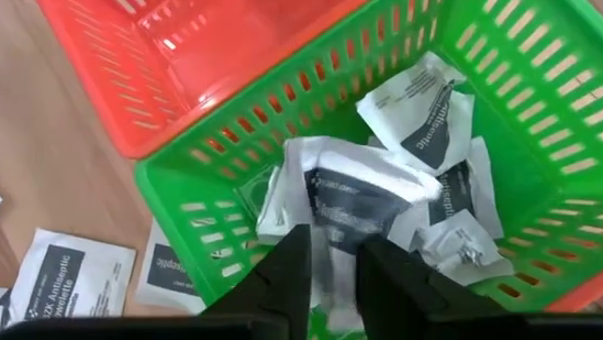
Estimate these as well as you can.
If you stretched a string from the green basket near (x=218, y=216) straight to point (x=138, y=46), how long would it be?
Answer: It's about 4.1 in.
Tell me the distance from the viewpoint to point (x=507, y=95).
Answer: Looks like 6.0 in.
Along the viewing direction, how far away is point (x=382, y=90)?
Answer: I'd say 6.3 in.
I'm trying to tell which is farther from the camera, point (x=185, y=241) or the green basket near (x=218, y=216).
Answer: The green basket near (x=218, y=216), it's more distant.
